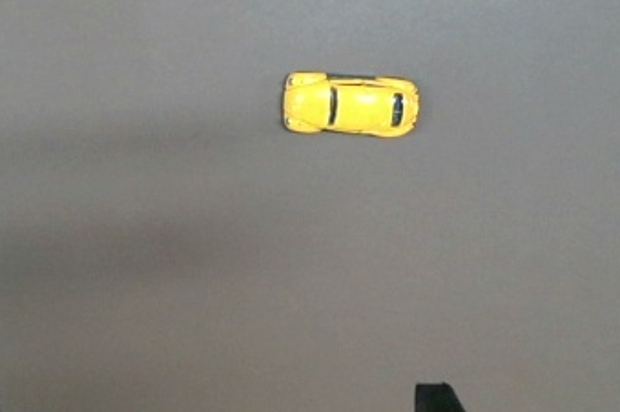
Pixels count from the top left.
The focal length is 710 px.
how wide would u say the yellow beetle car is Around 0.044m across.
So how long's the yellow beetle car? Probably 0.103m.
